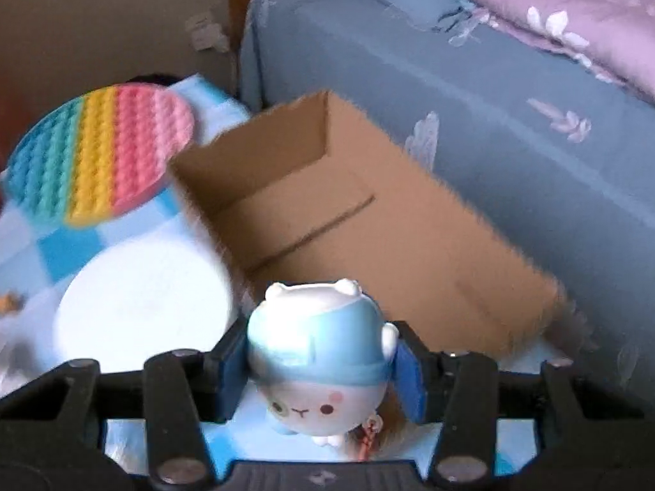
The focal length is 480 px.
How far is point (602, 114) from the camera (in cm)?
62.7
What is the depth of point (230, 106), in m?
0.461
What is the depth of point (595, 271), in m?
0.575
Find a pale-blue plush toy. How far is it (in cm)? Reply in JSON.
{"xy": [322, 343], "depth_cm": 11.6}
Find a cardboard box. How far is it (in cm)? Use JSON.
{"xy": [304, 194], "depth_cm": 35.9}
